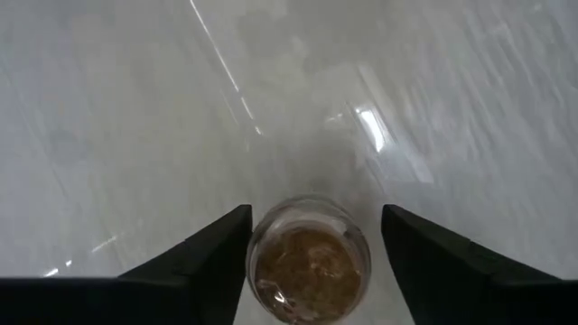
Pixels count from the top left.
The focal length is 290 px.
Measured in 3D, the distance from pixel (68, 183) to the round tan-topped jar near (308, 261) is 0.147 metres.
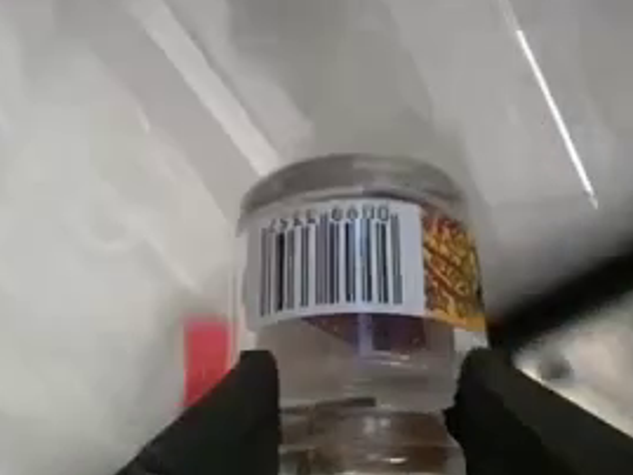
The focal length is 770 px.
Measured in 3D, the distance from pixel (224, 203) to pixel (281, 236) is 0.089 metres.
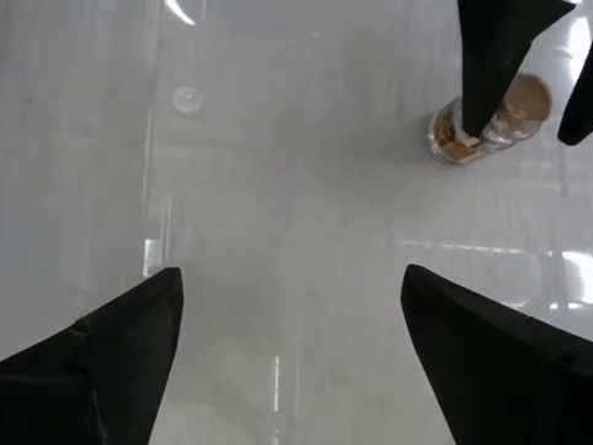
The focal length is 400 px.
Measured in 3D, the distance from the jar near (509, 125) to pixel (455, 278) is 0.095 metres.
